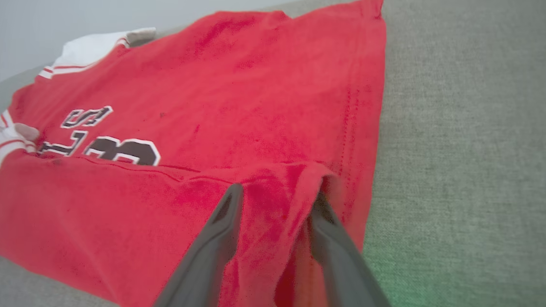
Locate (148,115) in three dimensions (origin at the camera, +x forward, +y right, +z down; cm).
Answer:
(20.1, -10.7, -3.3)

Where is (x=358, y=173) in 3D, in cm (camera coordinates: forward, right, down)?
(12.6, 4.5, 1.1)

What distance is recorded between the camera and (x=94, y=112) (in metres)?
0.231

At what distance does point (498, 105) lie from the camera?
0.422 feet

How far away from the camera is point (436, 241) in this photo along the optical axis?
0.107 meters

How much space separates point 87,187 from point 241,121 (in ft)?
0.418

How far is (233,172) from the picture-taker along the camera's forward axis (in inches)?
5.62

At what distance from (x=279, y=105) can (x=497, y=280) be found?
0.138m

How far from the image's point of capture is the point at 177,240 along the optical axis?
0.134 m

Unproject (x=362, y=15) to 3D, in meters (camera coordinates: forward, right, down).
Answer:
(0.176, 0.068, -0.104)

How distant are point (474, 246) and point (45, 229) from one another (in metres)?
0.268

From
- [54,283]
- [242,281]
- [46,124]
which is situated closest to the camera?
[242,281]

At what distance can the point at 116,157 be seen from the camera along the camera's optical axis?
0.600ft

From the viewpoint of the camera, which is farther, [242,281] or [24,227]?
[24,227]

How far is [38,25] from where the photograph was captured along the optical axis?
1.555 ft

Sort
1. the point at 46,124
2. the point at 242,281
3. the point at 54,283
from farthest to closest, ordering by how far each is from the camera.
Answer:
the point at 46,124, the point at 54,283, the point at 242,281

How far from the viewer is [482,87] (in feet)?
0.445

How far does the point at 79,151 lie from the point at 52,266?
0.095 m

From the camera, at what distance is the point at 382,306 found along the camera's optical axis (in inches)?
2.27

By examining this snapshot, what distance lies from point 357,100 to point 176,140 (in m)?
0.129

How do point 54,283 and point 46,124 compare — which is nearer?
point 54,283

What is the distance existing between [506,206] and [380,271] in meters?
0.065

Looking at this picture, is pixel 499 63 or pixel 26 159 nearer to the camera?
pixel 499 63
